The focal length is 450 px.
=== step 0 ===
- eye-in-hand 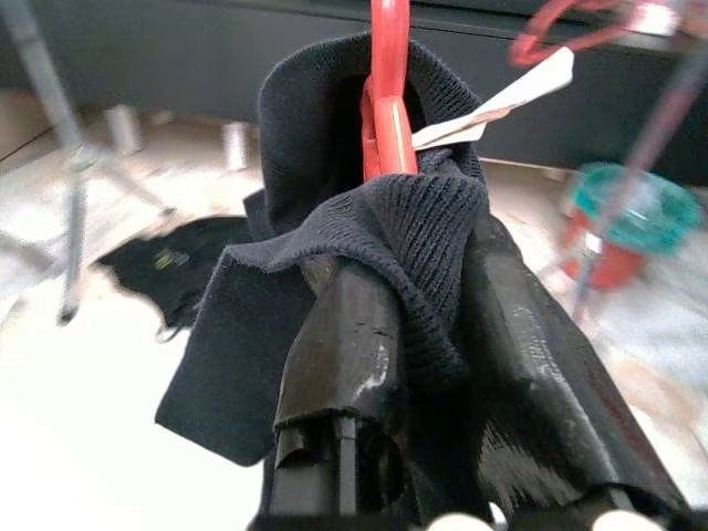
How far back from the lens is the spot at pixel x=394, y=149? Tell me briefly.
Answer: I'd say 87 millimeters.
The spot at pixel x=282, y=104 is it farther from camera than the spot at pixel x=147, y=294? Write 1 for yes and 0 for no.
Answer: 0
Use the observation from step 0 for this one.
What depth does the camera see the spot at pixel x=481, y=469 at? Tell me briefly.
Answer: Looks like 61 millimeters.
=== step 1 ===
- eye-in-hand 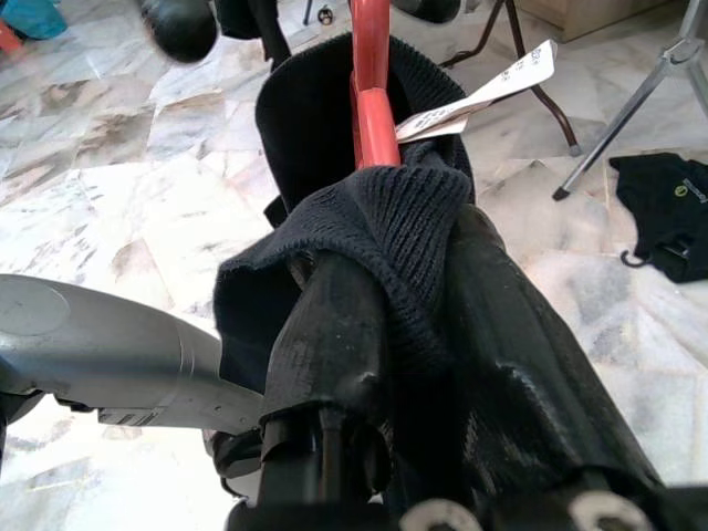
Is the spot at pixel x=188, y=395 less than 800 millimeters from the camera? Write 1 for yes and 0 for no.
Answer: 1
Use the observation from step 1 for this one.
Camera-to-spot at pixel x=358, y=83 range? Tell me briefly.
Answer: About 104 millimeters.
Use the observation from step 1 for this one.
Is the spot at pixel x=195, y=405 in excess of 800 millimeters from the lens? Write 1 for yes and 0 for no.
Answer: 0
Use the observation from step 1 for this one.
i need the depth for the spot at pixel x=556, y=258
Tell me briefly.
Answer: It's 980 millimeters away.
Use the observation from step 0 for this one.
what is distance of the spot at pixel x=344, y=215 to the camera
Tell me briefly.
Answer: 77 millimeters from the camera.
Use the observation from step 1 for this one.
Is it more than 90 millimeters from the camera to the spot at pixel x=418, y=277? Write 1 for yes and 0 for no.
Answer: 0
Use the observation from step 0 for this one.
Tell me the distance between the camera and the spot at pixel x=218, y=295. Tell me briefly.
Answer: The spot at pixel x=218, y=295 sits about 117 millimeters away.
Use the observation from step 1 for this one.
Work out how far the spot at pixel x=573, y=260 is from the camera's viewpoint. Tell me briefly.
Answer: The spot at pixel x=573, y=260 sits about 970 millimeters away.
